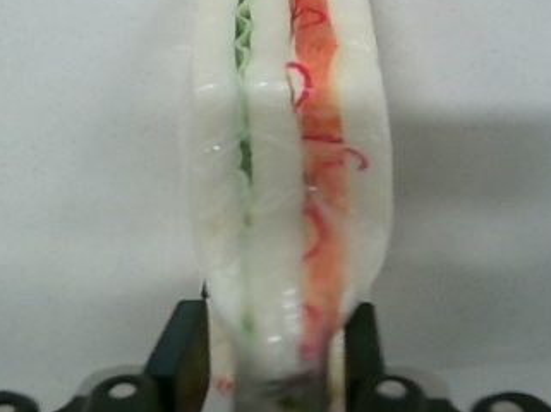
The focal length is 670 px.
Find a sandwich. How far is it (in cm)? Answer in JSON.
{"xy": [290, 167], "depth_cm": 15.4}
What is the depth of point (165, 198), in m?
0.229
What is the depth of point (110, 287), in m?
0.234
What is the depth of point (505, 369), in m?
0.242
